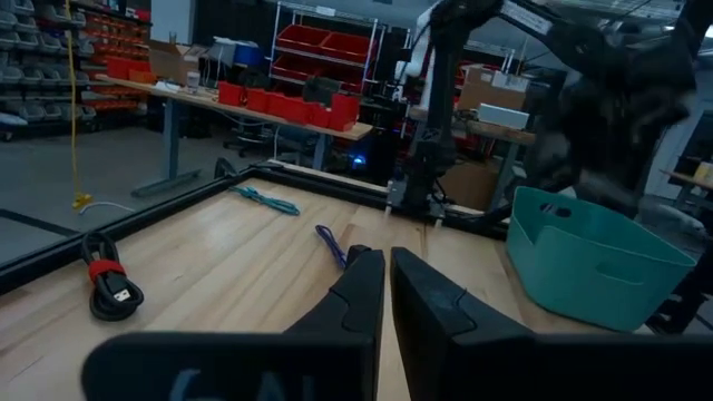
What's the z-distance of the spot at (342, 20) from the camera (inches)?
168.2 inches
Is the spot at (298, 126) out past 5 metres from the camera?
No
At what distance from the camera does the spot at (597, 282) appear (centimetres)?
46.0 centimetres
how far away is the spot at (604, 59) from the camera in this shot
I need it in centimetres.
49.9 centimetres
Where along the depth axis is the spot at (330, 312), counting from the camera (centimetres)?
6.6 centimetres
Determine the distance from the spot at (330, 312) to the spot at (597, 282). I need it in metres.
0.509 metres
